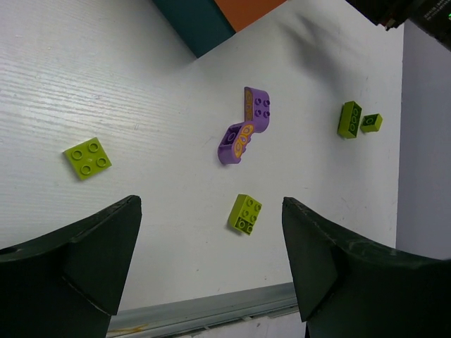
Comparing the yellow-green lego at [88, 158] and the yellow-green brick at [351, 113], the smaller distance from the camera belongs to the yellow-green lego.
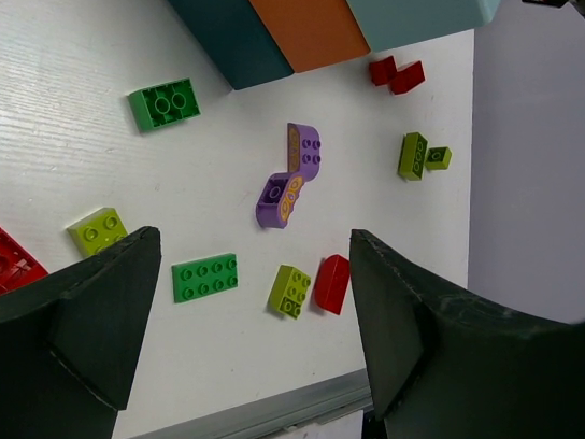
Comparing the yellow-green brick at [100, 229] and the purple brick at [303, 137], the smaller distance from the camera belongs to the yellow-green brick.
